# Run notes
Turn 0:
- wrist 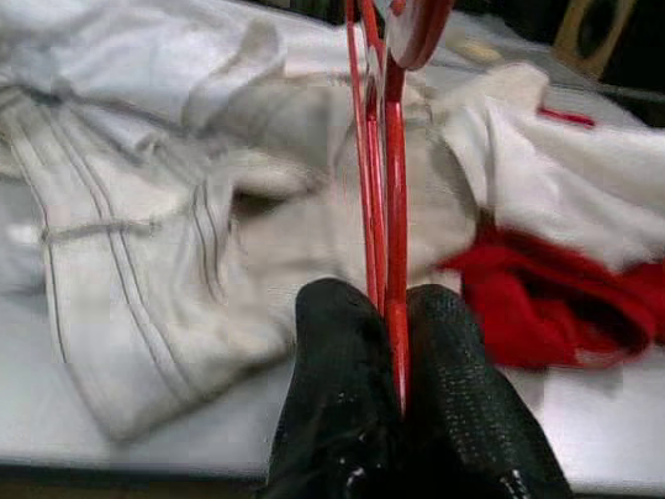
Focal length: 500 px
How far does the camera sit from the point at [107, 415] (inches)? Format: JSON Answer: {"estimate_in": 6.3}
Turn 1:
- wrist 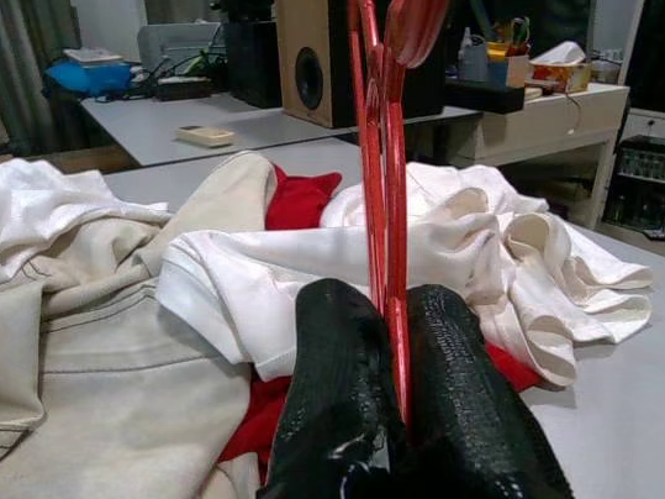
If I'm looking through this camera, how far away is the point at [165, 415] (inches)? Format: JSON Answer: {"estimate_in": 9.0}
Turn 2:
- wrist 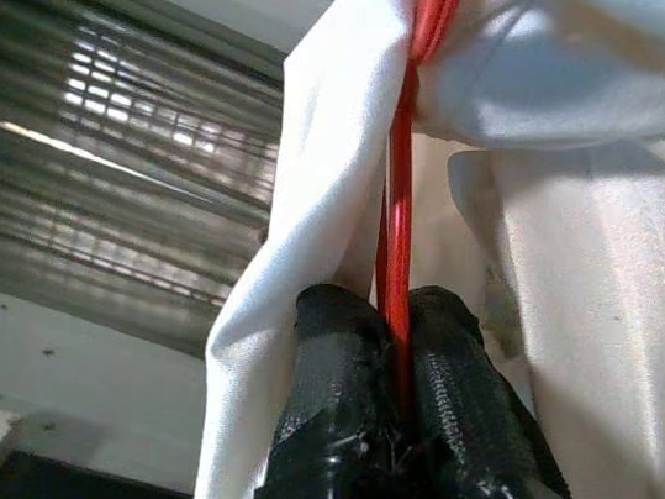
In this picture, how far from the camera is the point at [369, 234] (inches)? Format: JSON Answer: {"estimate_in": 3.8}
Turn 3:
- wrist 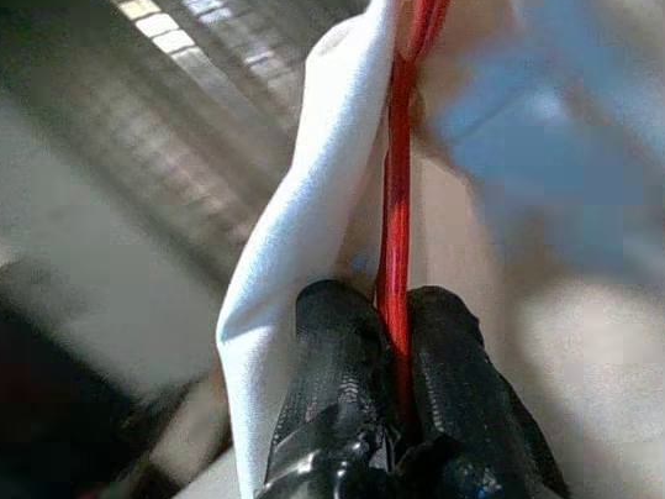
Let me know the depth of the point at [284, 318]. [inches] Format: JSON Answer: {"estimate_in": 3.7}
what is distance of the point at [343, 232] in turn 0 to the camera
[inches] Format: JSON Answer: {"estimate_in": 10.0}
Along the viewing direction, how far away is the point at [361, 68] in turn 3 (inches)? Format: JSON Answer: {"estimate_in": 3.5}
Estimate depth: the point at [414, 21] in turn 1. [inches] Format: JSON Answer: {"estimate_in": 2.6}
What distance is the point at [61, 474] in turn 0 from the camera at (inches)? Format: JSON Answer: {"estimate_in": 6.8}
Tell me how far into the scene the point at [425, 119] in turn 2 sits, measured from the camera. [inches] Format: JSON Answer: {"estimate_in": 3.8}
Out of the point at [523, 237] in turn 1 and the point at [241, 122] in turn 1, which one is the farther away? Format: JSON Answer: {"estimate": "point at [241, 122] in turn 1"}
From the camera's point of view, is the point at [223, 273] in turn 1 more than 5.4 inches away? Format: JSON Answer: {"estimate": true}
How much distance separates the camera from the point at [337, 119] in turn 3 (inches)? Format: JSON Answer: {"estimate_in": 3.5}
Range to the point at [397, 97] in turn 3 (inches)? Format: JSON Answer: {"estimate_in": 3.7}
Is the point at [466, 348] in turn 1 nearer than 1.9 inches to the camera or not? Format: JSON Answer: {"estimate": false}
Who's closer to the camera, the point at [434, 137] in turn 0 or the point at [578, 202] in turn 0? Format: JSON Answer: {"estimate": "point at [578, 202] in turn 0"}
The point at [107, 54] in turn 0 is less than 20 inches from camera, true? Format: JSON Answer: {"estimate": true}
